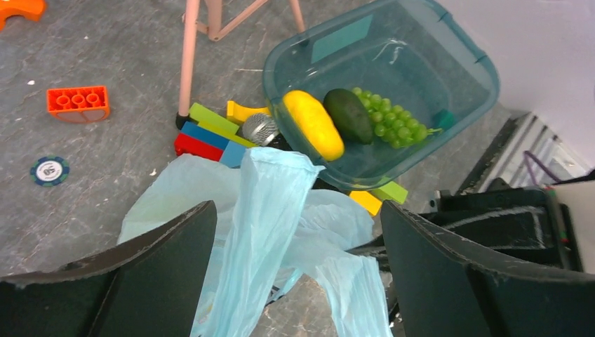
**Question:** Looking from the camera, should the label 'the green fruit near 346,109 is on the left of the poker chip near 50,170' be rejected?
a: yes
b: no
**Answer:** a

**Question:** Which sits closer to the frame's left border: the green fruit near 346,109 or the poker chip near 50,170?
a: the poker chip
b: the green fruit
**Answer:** a

